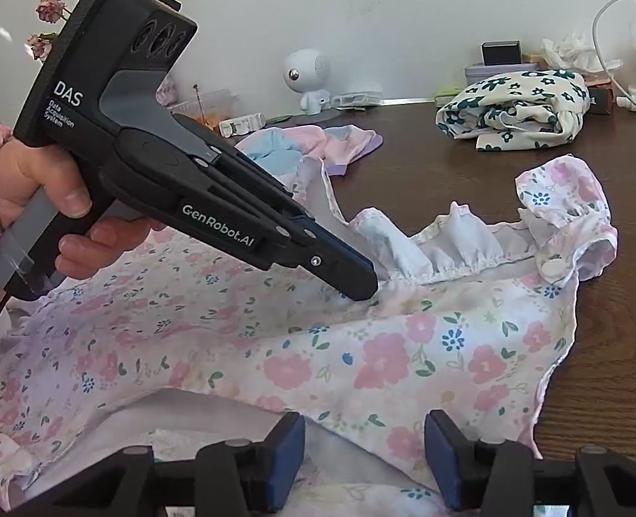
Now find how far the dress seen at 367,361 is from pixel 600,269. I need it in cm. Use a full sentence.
Taking depth into account, pixel 600,269 and the dress seen at 367,361 are 13.6 cm apart.
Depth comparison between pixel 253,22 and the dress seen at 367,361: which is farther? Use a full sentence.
Comparing the dress seen at 367,361 and pixel 253,22, the more distant object is pixel 253,22.
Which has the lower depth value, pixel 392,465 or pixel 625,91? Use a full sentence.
Out of pixel 392,465 and pixel 625,91, closest to the camera is pixel 392,465.
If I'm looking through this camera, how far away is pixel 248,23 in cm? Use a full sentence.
Looking through the camera, pixel 248,23 is about 88.0 cm away.
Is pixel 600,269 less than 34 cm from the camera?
yes
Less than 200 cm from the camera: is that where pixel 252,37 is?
yes
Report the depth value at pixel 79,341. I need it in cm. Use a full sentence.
Pixel 79,341 has a depth from the camera of 27.6 cm.
